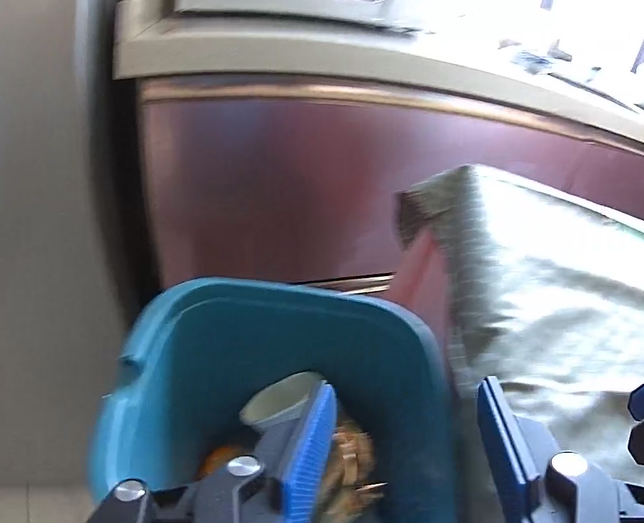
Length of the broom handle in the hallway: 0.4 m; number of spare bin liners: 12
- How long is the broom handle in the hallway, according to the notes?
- 0.4 m
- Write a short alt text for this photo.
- A robot gripper reaches over a blue-green plastic bin with some trash in it, next to a shiny silvery cover.
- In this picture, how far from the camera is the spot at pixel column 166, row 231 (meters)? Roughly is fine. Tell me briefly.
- 0.50 m or so.
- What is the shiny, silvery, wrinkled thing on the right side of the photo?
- It looks like a silvery cloth or plastic cover draped over something with a corner.
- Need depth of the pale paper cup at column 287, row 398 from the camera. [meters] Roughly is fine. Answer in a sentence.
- That's 0.31 m.
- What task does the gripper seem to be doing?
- It seems to be dropping something into the bin or reaching for something inside it.
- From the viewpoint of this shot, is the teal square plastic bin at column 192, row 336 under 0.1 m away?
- No.
